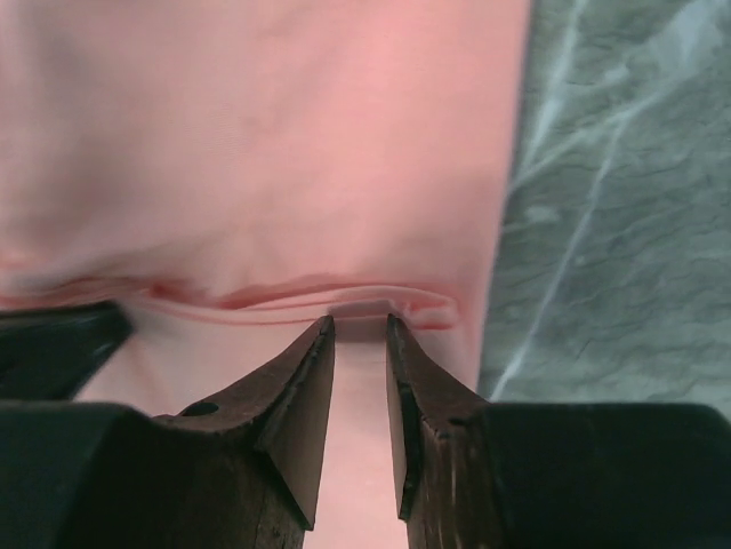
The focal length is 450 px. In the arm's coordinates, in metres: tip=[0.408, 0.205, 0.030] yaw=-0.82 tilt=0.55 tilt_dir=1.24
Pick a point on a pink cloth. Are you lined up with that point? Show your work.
Pink cloth: at (242, 170)
Where the gripper would land: (364, 320)
Offset right in the image: about -0.041 m
Offset up in the image: about 0.049 m
Image right, in the arm's axes = (cos(yaw), sin(yaw)) = (cos(-0.82), sin(-0.82)) = (0.682, -0.731)
Image up, in the arm's axes = (-sin(yaw), cos(yaw)) = (0.731, 0.682)
Move = offset right * image right + offset up * image up = -0.041 * (0.682, -0.731) + 0.049 * (0.731, 0.682) = (0.008, 0.063) m
Goal = tip + move = (0.408, 0.205) + (0.008, 0.063) = (0.416, 0.268) m
Distance to move = sqrt(0.008^2 + 0.063^2) = 0.064 m
Lined up (within 0.02 m)? 0.064 >= 0.02, so no
